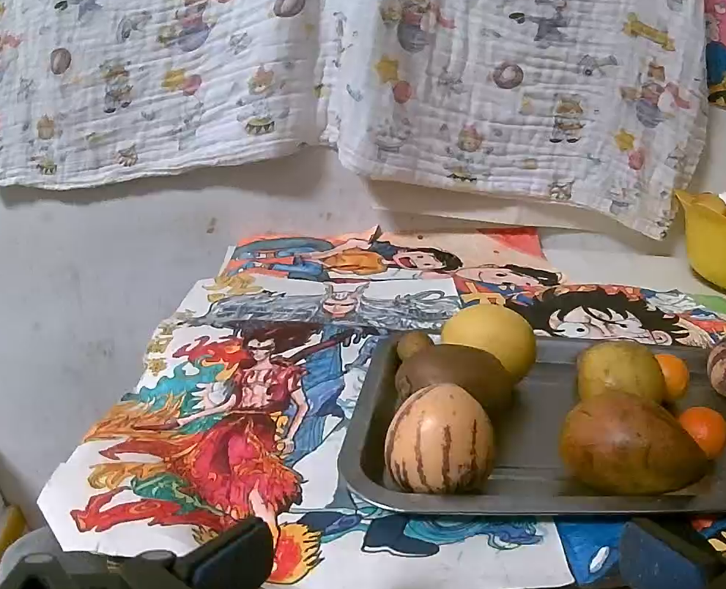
The point at column 514, row 563 and the point at column 199, row 268: distance (cm)? A rough figure will do. -> It comes to 59cm.
From the camera's viewpoint, is the point at column 132, row 233 closer in than the point at column 203, row 20? (Y/N) -> N
Report the point-to-point distance between the point at column 565, row 235 and the point at column 334, row 459. In cm, please. A rough figure will do. -> 51cm or so.
I'm trying to figure out if the point at column 199, row 268 or the point at column 334, row 459 is closer to the camera. Which? -> It looks like the point at column 334, row 459 is nearer.
How much distance separates the camera from the point at column 65, row 263 (cm)? A rough figure will do. -> I'd say 70cm.
